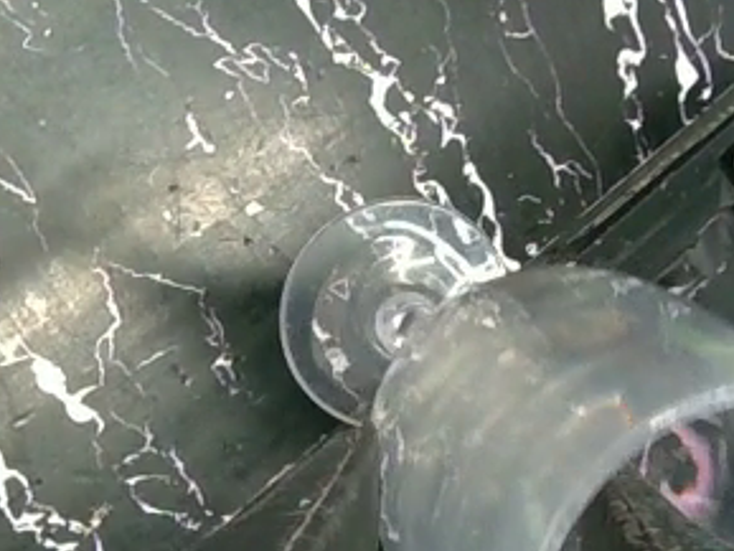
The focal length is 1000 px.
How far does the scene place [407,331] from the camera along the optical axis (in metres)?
0.42

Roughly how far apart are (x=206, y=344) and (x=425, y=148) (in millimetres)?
125

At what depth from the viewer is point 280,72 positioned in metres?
0.39

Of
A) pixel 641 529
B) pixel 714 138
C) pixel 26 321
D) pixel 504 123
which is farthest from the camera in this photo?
pixel 714 138

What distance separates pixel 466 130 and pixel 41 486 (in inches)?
8.83

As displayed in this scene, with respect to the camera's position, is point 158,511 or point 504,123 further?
point 504,123

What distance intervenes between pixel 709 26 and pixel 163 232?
0.31 meters

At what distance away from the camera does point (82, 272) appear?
1.189 feet

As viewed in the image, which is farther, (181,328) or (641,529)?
(181,328)

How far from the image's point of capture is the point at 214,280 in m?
0.39

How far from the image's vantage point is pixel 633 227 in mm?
501

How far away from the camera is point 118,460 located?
375 mm

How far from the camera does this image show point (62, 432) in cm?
36.4

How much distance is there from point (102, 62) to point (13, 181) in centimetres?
5.1

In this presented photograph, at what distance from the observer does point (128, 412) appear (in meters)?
0.38

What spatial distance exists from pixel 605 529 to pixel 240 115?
29.9cm

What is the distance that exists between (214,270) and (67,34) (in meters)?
0.10

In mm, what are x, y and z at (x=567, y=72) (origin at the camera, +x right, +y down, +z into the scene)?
(95, -96, 469)

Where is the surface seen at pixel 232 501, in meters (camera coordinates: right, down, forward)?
(-0.053, 0.090, 0.401)

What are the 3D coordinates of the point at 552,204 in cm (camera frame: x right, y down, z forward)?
(8.9, -3.4, 47.2)

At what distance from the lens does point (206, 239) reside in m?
0.39

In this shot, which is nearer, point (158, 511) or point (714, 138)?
point (158, 511)

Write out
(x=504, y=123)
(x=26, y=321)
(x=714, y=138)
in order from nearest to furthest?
(x=26, y=321)
(x=504, y=123)
(x=714, y=138)
